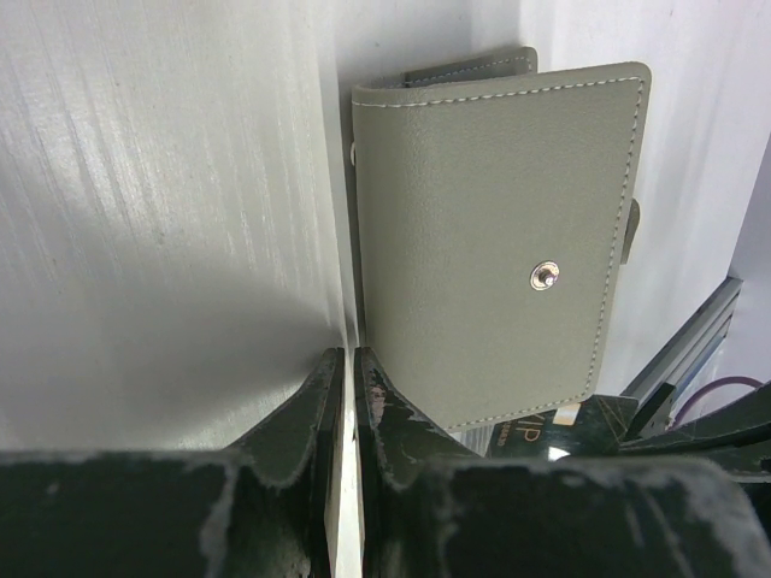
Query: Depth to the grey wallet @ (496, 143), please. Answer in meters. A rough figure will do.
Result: 0.12m.
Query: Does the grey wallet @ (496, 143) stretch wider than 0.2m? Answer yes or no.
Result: no
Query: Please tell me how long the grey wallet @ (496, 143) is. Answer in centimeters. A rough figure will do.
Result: 11cm or so.
